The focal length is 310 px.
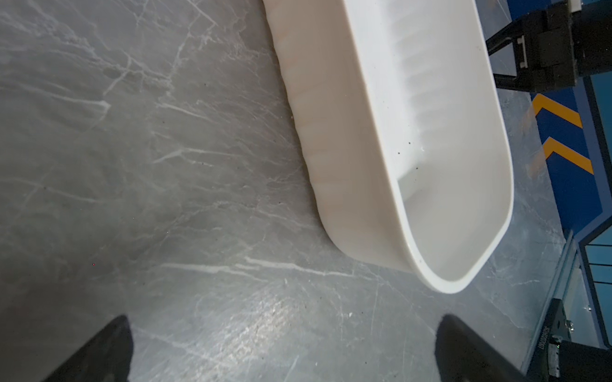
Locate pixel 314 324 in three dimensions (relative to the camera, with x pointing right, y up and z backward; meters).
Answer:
(0.004, -0.069, -0.184)

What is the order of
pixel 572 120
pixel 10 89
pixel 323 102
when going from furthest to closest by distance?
pixel 572 120, pixel 323 102, pixel 10 89

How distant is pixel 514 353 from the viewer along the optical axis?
1.209 ft

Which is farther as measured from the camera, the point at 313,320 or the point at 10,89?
the point at 313,320

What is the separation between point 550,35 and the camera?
0.887 ft

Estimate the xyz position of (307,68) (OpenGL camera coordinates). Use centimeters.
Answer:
(0.1, 6.0, -15.7)

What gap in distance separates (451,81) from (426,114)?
0.106ft

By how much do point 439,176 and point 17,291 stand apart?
0.281m

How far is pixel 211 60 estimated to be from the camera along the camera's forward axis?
0.152 meters

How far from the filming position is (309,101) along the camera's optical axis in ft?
0.536

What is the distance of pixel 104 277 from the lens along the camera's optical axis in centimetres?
11.9

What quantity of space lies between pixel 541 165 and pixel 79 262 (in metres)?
0.630

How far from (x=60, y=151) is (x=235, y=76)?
84 mm

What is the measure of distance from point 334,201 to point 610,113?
636 millimetres

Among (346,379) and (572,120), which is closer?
(346,379)

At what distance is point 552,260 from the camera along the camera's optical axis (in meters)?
0.511

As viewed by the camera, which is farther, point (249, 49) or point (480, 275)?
point (480, 275)

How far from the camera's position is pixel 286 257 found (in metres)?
0.175

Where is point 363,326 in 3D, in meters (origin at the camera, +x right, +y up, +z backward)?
(0.036, -0.079, -0.211)

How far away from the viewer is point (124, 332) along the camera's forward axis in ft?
0.296

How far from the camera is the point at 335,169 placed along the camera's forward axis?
16.2 cm

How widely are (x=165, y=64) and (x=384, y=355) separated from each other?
0.212m

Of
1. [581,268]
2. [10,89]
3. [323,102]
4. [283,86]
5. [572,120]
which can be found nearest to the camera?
[10,89]
